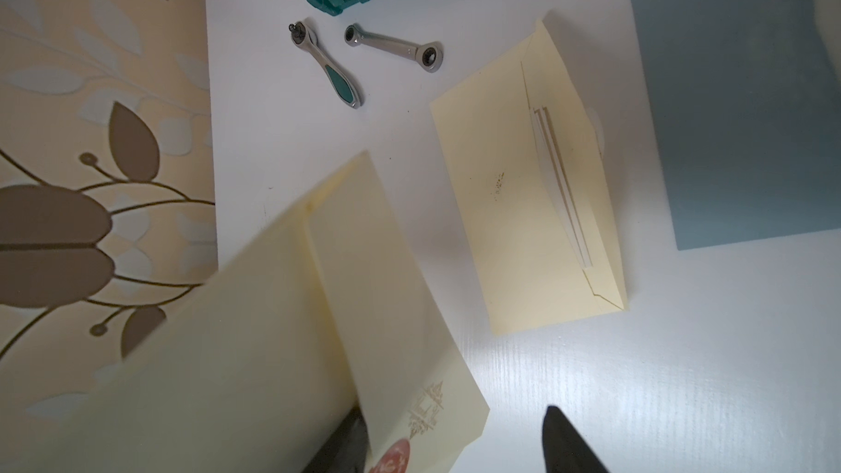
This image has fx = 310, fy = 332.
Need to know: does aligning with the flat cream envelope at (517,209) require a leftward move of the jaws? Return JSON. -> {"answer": false}
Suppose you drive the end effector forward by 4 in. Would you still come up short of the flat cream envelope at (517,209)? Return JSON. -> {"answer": true}
